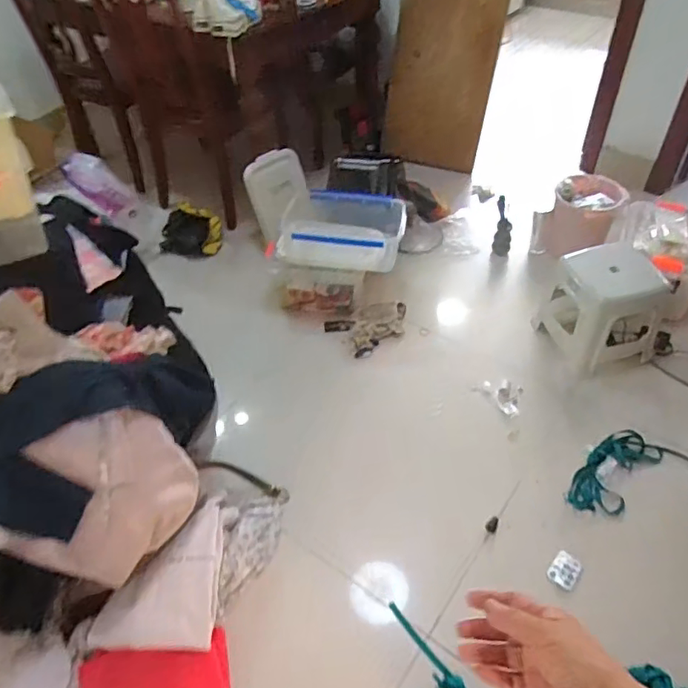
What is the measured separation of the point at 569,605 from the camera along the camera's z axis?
119.8 centimetres

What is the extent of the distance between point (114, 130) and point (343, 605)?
2257 millimetres

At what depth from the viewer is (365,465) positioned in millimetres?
1474

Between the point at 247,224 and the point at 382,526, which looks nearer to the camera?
the point at 382,526

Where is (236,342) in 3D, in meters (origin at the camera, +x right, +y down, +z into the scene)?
(-0.359, -0.004, 1.885)

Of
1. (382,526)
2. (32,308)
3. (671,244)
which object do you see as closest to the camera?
(32,308)

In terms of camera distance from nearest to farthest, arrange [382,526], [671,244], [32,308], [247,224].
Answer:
[32,308]
[382,526]
[671,244]
[247,224]

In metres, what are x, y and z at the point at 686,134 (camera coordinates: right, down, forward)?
(1.316, -0.804, 2.171)

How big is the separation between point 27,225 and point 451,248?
134.7 centimetres

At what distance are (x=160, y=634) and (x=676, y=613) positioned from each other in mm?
1079

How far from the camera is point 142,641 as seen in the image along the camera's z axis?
1.21 metres

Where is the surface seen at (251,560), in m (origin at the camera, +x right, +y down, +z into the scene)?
(-0.213, 0.501, 1.308)

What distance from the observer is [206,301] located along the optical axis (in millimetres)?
2002

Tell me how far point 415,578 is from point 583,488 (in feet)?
1.48

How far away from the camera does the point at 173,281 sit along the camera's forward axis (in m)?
2.05

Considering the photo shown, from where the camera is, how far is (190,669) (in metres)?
1.18

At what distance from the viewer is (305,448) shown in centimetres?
153.4

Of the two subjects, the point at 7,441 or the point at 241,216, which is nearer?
the point at 7,441

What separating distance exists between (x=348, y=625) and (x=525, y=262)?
1.29 m

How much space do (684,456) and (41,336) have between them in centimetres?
147.5

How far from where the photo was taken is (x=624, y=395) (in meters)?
1.50

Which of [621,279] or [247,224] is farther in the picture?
[247,224]

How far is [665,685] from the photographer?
103.5 centimetres
